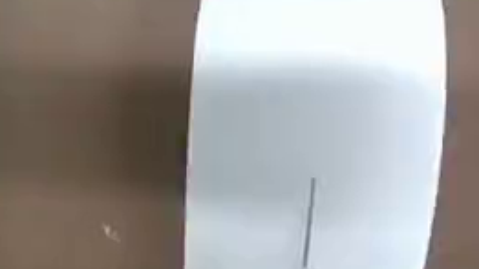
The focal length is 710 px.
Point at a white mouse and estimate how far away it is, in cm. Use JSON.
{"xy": [319, 77], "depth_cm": 16.2}
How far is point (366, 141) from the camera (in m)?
0.17
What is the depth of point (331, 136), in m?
0.16
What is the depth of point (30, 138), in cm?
17.7
